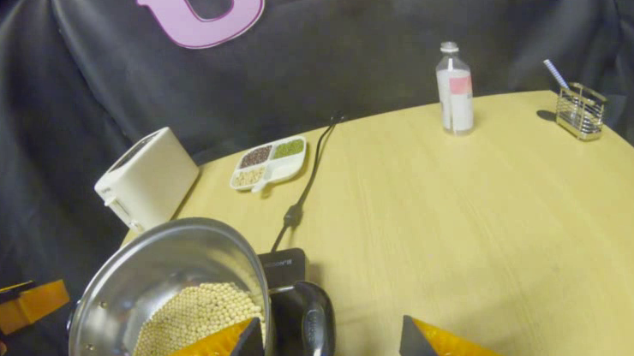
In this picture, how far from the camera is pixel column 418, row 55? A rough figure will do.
It's 0.54m away.
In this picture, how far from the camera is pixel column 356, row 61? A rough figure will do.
It's 0.57m away.
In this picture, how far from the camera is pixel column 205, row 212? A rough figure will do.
It's 0.51m away.
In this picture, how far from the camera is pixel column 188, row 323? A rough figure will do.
It's 0.22m away.
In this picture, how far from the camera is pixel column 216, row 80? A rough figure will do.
It's 0.60m away.
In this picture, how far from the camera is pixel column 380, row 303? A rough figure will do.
It's 0.26m away.
